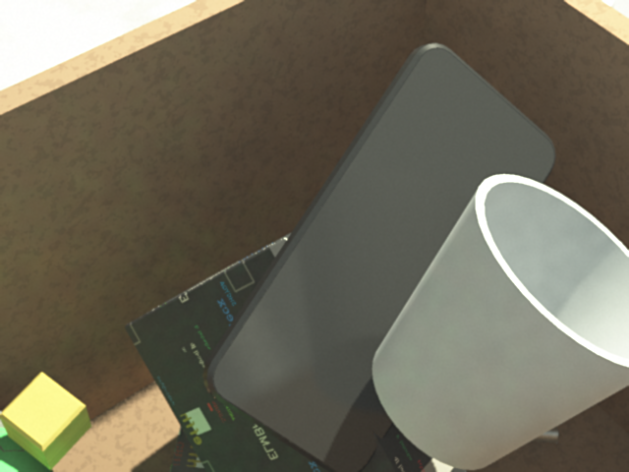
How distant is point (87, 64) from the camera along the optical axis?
40.7 cm

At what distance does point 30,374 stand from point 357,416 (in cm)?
18.4

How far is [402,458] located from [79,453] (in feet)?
0.691

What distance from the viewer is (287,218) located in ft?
1.806

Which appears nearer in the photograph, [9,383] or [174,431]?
[9,383]

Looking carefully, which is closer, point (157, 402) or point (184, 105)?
point (184, 105)

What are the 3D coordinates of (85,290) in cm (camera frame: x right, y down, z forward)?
(-10.5, 2.5, 48.4)

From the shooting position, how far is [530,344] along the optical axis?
12.31 inches

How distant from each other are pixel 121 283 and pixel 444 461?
0.203 m

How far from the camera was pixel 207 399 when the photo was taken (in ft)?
1.433

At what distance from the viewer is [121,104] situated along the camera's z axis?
0.425 metres

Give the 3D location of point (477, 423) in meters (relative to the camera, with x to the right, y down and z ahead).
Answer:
(0.052, 0.060, 0.339)

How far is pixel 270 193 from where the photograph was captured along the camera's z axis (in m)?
0.527

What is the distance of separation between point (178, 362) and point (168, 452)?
0.120 metres

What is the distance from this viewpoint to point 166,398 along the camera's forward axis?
0.450 metres

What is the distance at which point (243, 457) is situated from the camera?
43.7 centimetres

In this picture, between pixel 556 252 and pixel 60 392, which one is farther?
pixel 60 392

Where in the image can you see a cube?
(45, 421)
